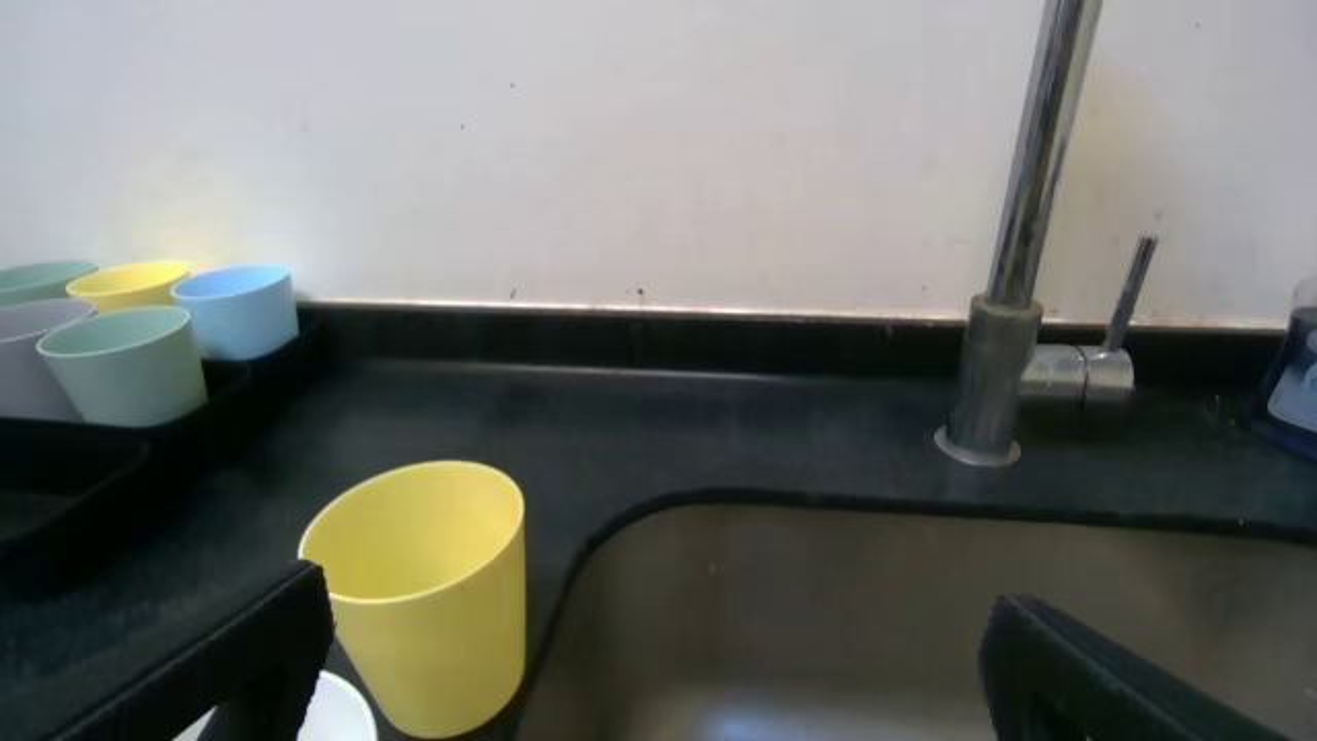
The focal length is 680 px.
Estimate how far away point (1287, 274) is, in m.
0.460
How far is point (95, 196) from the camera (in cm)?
53.6
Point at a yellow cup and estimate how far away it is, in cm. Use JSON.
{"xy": [414, 542], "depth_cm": 27.8}
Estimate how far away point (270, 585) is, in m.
0.087
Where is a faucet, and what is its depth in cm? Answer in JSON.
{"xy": [1013, 367], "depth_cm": 38.1}
